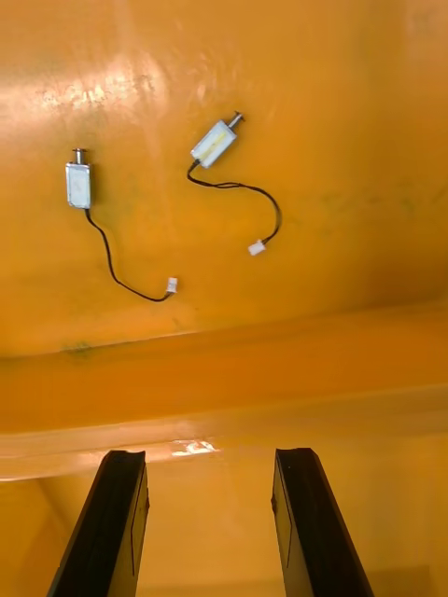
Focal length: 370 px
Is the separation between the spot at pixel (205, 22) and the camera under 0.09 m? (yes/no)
No
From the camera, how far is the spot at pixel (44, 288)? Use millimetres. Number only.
215
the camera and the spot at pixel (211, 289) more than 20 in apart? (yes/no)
No
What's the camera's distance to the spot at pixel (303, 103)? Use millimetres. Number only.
172
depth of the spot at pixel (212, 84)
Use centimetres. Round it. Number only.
17
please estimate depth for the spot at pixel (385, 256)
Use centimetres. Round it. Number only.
20
